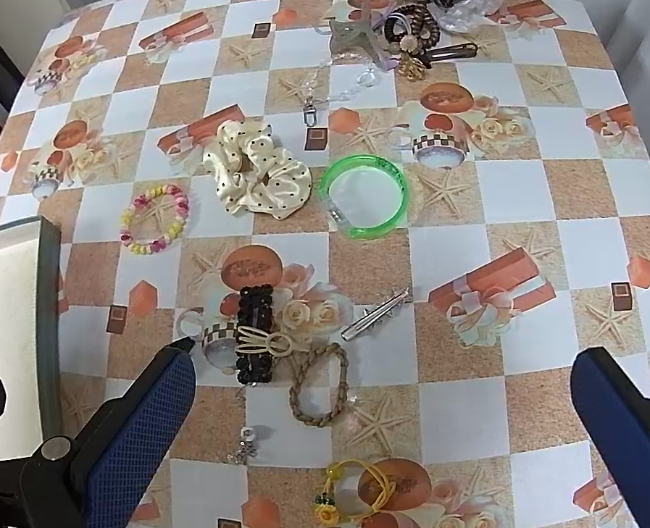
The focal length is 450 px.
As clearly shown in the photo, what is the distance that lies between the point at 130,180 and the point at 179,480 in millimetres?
287

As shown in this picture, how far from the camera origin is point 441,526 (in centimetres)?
28.3

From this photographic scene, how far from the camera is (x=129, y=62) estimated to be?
48.1cm

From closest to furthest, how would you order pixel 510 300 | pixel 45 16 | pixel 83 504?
pixel 83 504, pixel 510 300, pixel 45 16

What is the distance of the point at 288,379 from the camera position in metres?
0.338

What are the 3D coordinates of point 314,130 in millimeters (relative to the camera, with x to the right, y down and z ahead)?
(-11, -126, 411)

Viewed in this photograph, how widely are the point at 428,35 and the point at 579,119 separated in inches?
7.27

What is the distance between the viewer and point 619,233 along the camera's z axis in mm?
338

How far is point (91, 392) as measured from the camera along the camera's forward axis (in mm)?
352

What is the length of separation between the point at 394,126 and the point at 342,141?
0.169 feet

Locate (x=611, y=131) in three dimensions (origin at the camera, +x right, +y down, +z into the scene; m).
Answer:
(0.290, -0.133, 0.373)

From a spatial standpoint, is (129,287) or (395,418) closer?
(395,418)

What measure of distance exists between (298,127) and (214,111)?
97 mm

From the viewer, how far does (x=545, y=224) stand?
0.351 m

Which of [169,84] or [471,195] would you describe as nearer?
[471,195]

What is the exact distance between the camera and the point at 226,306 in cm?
36.3

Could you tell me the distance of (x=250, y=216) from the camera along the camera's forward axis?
389mm

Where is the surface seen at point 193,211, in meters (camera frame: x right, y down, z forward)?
(-0.122, -0.047, 0.398)

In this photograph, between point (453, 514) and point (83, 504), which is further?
point (453, 514)

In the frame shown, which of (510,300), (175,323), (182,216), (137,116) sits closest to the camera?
(510,300)

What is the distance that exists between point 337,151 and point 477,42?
0.212 metres

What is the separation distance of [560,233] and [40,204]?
536mm

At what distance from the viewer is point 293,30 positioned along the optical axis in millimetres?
461
